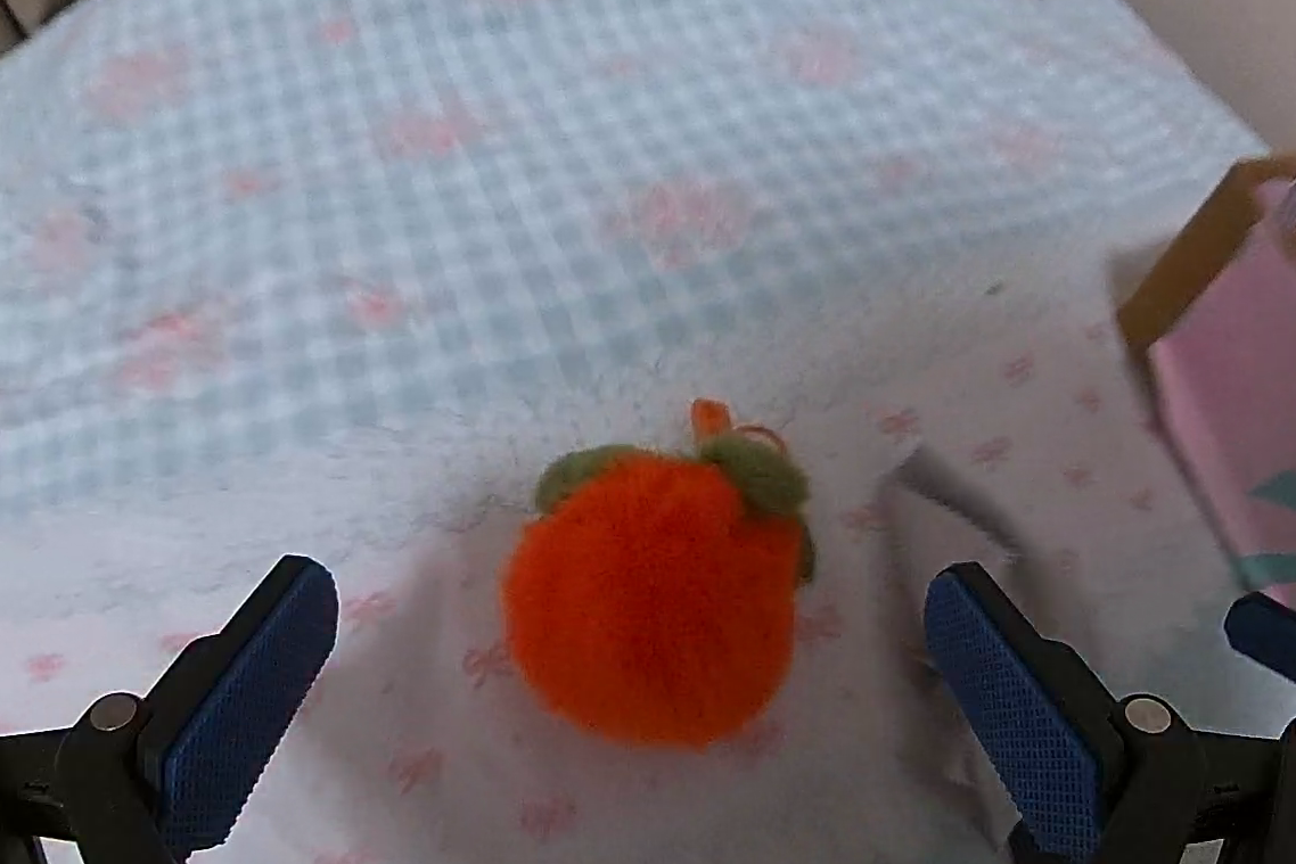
### Any idea how wide the orange pompom seen at <648, 601> is in m? Just the number.
0.069

### How far off is the orange pompom seen at <648, 601> from whoever took this picture in m? Just the number.
0.149

